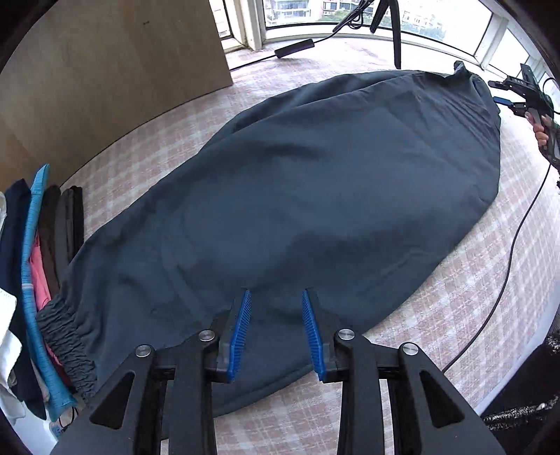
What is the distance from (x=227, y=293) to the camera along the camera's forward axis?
0.16m

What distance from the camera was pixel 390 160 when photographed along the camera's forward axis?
7.58 inches

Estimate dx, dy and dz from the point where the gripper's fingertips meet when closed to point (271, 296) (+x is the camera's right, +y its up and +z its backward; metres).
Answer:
(-0.005, -0.011, -0.027)

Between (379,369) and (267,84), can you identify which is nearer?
(379,369)

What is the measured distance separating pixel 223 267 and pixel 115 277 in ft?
0.40

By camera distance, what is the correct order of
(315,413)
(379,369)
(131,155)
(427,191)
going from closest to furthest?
1. (379,369)
2. (315,413)
3. (427,191)
4. (131,155)

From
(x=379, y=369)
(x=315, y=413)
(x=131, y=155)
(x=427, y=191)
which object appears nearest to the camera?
(x=379, y=369)

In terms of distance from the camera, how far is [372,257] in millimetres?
165

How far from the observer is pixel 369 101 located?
0.21 metres

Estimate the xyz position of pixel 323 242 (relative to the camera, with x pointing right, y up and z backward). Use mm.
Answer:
(36, -5, -169)

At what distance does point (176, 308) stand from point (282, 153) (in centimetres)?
16.8

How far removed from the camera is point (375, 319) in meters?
0.15

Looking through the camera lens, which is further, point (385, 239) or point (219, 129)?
point (219, 129)

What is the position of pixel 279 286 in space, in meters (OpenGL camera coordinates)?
(0.001, -0.038, -0.159)

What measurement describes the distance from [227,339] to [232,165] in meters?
0.15

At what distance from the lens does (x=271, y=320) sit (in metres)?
0.15

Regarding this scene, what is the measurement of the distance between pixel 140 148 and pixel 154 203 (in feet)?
0.40

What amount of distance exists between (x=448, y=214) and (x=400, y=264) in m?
0.09

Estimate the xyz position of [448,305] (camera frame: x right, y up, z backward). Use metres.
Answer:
(0.176, -0.072, -0.161)

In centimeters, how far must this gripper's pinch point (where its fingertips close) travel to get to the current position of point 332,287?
5.2

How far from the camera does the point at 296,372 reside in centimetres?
14.6

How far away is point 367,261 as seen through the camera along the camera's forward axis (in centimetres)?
16.5

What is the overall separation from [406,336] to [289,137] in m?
0.22

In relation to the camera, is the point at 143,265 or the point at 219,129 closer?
the point at 143,265

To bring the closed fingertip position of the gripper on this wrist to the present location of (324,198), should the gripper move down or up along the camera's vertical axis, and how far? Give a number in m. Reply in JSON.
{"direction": "up", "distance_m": 0.068}

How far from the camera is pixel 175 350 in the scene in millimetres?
68

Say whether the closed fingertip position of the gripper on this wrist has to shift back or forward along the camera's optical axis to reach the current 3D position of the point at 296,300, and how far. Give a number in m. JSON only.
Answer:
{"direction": "forward", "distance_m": 0.027}
